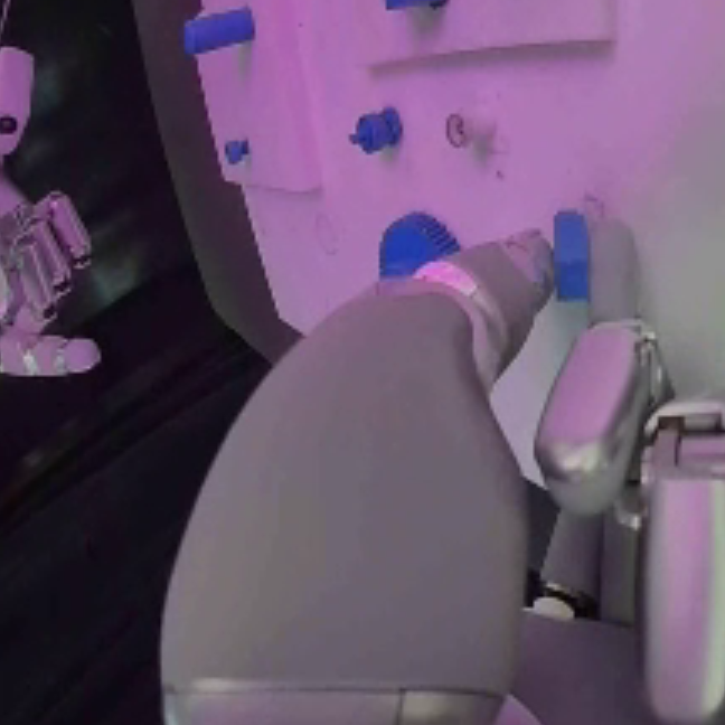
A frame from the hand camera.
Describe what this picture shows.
Grey robot gripper parts reach toward a pale board, tinted pink, with several blue pegs and knobs on it, while another robotic hand is partly visible at the left against a dark background.
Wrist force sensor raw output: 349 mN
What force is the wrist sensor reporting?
The wrist sensor is reporting 349 mN.
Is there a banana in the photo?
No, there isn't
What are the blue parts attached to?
A pale, pinkish board
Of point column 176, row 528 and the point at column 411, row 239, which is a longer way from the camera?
point column 176, row 528
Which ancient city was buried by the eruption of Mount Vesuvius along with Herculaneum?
Pompeii
